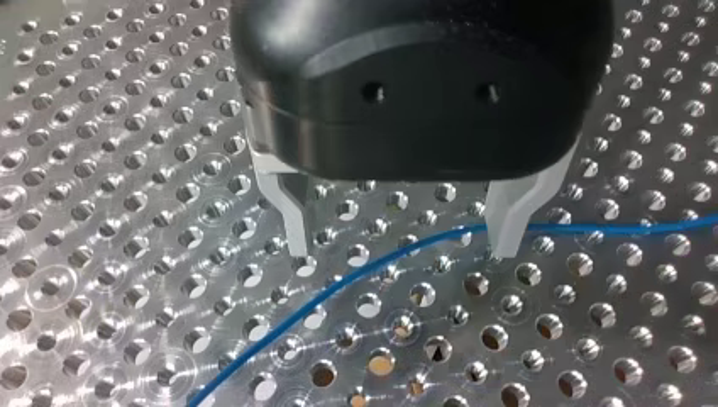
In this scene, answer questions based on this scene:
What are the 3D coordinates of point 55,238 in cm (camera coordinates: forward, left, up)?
(19.5, 11.7, -0.7)

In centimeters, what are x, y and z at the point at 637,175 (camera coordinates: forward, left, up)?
(21.1, -11.1, 1.8)

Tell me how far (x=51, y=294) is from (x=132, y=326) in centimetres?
3.4

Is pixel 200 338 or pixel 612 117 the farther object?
pixel 612 117

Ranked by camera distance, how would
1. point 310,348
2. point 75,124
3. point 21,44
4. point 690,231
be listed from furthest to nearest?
point 21,44 > point 75,124 > point 690,231 > point 310,348

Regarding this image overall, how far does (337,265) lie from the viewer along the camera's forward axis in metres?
0.191

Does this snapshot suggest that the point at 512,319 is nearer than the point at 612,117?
Yes

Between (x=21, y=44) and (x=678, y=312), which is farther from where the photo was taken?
(x=21, y=44)

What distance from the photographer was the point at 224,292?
0.610 ft

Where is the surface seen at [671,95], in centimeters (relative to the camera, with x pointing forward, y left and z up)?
(23.1, -13.7, 5.5)

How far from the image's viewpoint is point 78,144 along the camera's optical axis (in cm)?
21.6

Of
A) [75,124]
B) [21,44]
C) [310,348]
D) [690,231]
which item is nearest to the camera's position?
[310,348]

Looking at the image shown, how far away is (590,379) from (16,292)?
203 mm

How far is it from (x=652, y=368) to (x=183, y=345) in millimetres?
160

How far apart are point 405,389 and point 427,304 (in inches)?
1.21

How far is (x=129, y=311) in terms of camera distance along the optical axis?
0.182 metres

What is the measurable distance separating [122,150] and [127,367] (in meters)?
0.091

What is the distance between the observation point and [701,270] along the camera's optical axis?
19.1 centimetres

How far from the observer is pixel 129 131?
8.63 inches

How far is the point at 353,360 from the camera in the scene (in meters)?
0.175

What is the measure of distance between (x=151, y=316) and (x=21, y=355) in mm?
44

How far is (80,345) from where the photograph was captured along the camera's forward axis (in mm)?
177

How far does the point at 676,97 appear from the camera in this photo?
23.1 cm
